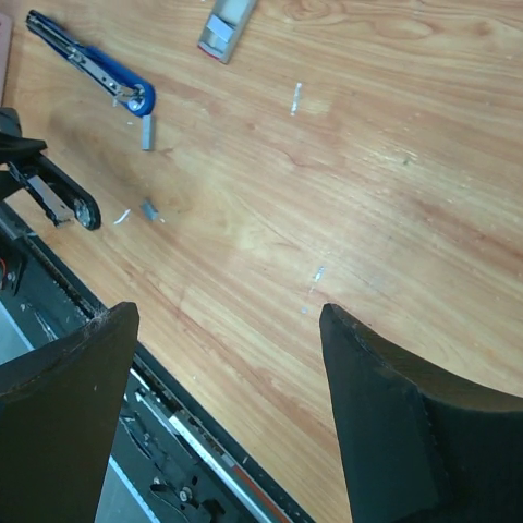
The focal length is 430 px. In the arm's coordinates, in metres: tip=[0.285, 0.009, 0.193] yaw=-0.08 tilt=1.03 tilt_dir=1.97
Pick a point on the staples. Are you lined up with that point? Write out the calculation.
Staples: pixel (147, 133)
Spot straight below the gripper: (397, 287)
Offset right in the image: about -0.263 m
Offset up in the image: about 0.151 m
Image right, in the arm's axes = (cos(yaw), sin(yaw)) = (cos(-0.08), sin(-0.08)) = (0.997, -0.080)
Image up, in the arm's axes = (-sin(yaw), cos(yaw)) = (0.080, 0.997)
Move = offset right * image right + offset up * image up = -0.263 * (0.997, -0.080) + 0.151 * (0.080, 0.997) = (-0.250, 0.172) m
Target = tip + move = (0.285, 0.009) + (-0.250, 0.172) = (0.035, 0.181) m
Distance to move = sqrt((-0.250)^2 + 0.172^2) = 0.303 m
Lined up (within 0.02 m)? 0.303 >= 0.02, so no
